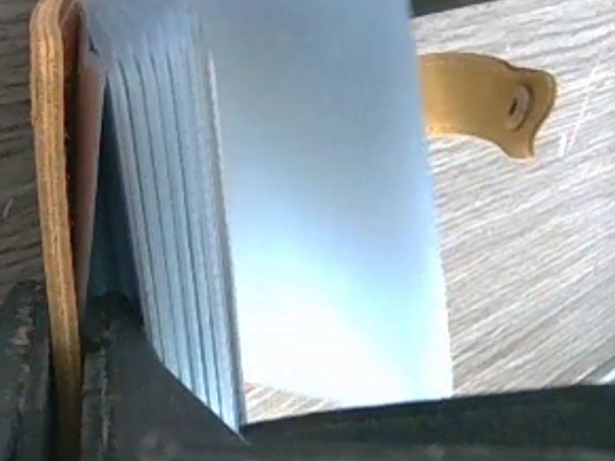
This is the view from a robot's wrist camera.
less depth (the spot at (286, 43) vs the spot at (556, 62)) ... the spot at (286, 43)
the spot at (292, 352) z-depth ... 0.144 m
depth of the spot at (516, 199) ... 0.323 m
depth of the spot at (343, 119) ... 0.150 m
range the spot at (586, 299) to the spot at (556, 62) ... 0.098 m
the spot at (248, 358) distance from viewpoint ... 0.138 m
